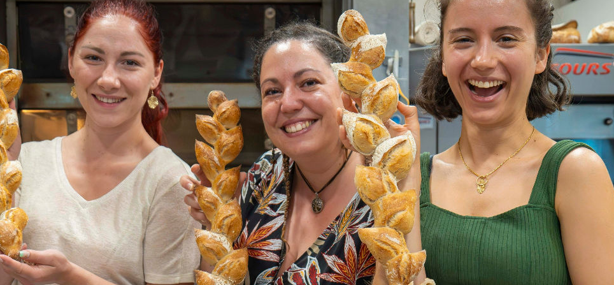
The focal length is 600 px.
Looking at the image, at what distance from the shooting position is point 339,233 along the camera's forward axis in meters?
1.53

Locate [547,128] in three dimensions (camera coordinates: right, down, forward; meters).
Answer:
(1.10, -0.06, 2.80)

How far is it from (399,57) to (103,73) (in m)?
1.36

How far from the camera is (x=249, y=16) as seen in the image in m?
2.68

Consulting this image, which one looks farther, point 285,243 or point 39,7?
point 39,7

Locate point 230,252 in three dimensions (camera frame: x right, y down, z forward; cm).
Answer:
(-19, 27, 147)

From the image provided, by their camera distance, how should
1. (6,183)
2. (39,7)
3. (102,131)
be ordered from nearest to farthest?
(6,183) < (102,131) < (39,7)

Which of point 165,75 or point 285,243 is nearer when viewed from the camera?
point 285,243

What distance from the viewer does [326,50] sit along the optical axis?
5.47 ft

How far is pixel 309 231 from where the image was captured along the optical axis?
162 cm

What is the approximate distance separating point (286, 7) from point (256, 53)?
36.2 inches

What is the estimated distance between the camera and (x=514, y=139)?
1.37m

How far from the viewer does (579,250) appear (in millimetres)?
1204

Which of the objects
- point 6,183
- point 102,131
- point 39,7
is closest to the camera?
point 6,183

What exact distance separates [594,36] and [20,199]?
254 cm

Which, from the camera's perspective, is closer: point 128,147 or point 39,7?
point 128,147

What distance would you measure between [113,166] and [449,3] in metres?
1.04

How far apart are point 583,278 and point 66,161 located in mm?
1416

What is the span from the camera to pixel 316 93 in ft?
5.26

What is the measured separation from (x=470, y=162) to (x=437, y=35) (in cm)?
125

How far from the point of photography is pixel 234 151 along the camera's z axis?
1642 millimetres

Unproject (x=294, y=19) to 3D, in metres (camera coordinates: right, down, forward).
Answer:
(-0.06, -0.55, 2.69)

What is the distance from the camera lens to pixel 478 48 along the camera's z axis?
126 cm
